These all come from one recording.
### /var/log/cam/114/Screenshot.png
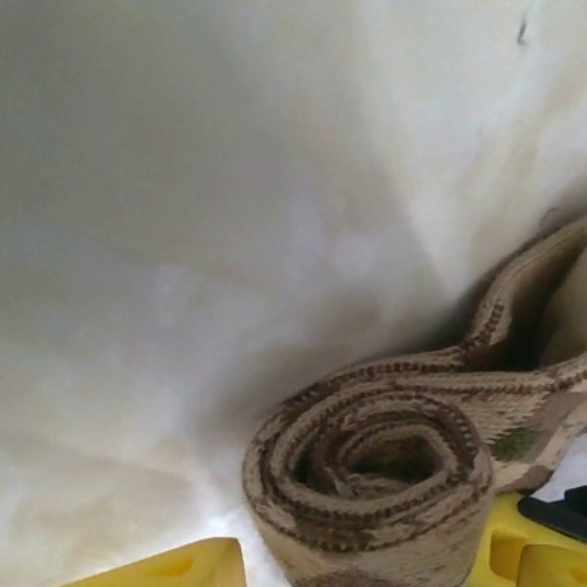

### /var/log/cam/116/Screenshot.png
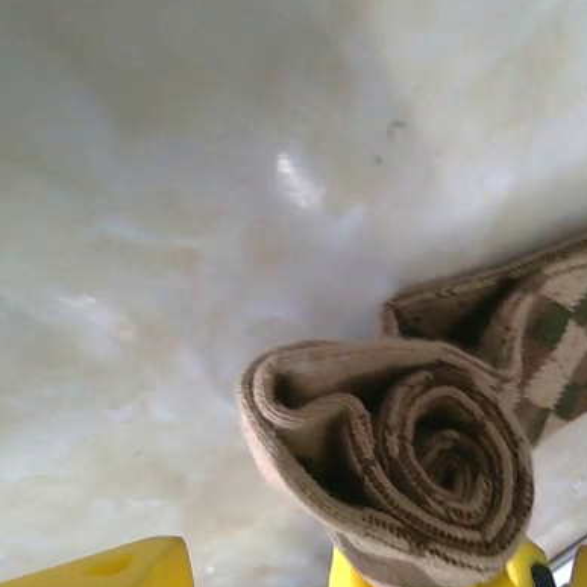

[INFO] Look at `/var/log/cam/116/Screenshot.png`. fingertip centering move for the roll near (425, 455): 0.3 inches to the right, then 0.2 inches up.
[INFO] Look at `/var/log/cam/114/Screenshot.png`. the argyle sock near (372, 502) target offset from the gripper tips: 0.1 inches to the left, then 0.8 inches up, then 0.3 inches back.
